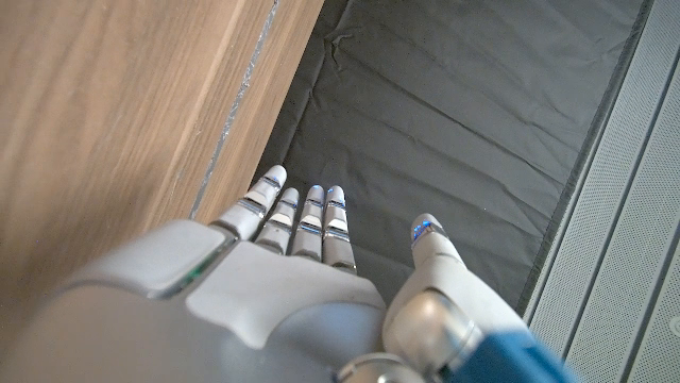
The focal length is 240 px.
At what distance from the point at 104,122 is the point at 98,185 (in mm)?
38

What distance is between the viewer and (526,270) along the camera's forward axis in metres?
0.69

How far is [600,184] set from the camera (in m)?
1.28

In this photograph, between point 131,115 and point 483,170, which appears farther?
point 483,170

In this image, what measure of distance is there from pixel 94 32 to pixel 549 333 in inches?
70.58

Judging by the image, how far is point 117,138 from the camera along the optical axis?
0.15 m

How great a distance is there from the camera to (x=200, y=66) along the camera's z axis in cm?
19.8

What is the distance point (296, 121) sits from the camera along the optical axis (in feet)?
1.84

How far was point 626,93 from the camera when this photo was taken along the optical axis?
129.0cm

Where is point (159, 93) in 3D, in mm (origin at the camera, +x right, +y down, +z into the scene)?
(-128, -69, 165)

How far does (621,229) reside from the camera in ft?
3.72

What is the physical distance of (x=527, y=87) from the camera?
0.66 metres

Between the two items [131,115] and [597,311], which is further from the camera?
[597,311]

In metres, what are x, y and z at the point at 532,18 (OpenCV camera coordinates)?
(0.511, -0.453, 0.643)

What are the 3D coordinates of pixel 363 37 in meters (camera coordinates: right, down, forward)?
(0.048, -0.361, 0.574)

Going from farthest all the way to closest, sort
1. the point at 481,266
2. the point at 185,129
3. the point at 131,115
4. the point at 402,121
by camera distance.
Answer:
the point at 481,266, the point at 402,121, the point at 185,129, the point at 131,115

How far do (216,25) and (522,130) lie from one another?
29.94 inches

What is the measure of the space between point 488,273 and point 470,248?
0.303 feet

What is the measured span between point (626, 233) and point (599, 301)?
12.56 inches

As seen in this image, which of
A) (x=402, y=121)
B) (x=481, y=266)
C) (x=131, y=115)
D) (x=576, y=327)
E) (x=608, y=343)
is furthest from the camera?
(x=576, y=327)

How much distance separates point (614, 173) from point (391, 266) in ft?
4.77

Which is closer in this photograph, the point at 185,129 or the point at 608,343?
the point at 185,129

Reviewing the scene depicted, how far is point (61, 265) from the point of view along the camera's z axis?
0.464 feet
